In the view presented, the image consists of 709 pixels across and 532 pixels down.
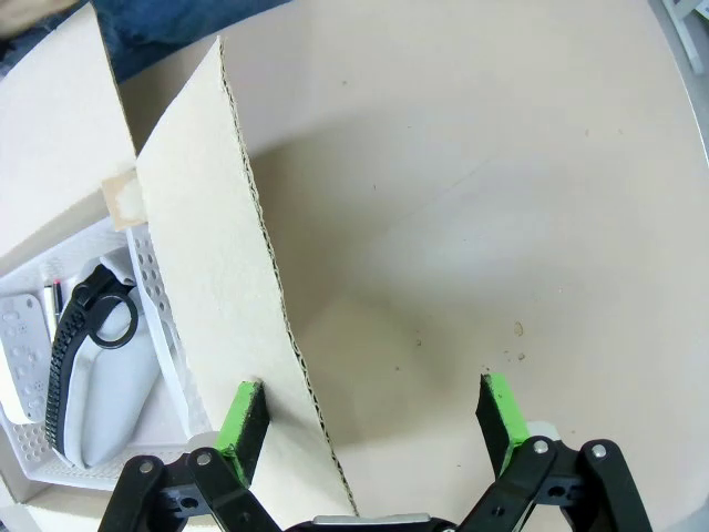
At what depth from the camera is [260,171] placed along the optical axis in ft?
0.99

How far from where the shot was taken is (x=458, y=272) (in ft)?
0.93

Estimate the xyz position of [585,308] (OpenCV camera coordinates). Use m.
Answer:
(0.175, 0.026, 0.269)

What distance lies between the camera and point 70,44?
0.601ft

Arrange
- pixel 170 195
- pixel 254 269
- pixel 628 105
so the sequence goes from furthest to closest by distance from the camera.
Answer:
pixel 628 105
pixel 170 195
pixel 254 269

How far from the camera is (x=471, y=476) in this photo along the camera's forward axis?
295 millimetres

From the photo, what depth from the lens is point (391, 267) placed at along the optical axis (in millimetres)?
291

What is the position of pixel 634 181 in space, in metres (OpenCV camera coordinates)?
(0.218, -0.073, 0.254)

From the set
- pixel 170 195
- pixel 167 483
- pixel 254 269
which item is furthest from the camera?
pixel 170 195

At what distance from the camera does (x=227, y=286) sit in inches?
5.55

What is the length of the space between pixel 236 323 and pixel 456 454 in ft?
0.77

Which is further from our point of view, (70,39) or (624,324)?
(624,324)

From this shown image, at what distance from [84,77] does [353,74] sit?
0.20 metres

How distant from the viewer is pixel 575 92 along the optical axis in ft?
0.84

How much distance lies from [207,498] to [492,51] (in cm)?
32.3

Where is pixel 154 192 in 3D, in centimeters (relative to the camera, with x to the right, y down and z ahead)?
(-9.6, -3.9, 17.2)

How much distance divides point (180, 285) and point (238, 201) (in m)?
0.07

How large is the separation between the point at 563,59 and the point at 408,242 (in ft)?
0.64

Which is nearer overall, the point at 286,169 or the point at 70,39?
the point at 70,39

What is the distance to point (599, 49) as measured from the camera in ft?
0.81

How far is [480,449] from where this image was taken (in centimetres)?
29.2
